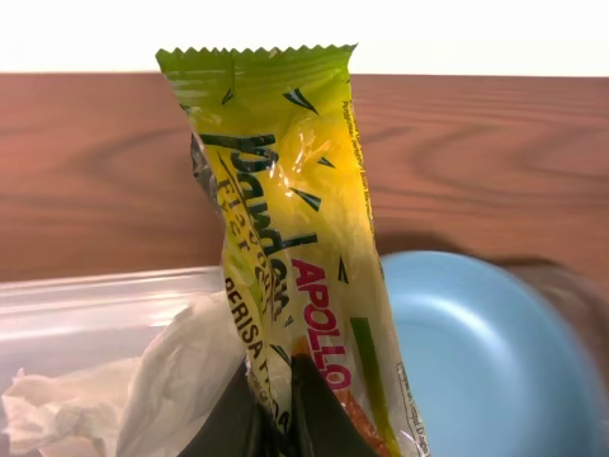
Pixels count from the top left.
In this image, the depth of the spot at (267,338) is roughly 8.8 centimetres.
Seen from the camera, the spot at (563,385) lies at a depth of 28.9 centimetres.
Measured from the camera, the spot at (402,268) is 30.0 centimetres away.
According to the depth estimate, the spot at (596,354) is 34.4 centimetres from the camera.
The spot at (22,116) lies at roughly 33.8 centimetres from the camera.
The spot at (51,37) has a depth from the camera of 32.6 centimetres.
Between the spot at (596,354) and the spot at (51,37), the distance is 51.5 centimetres.
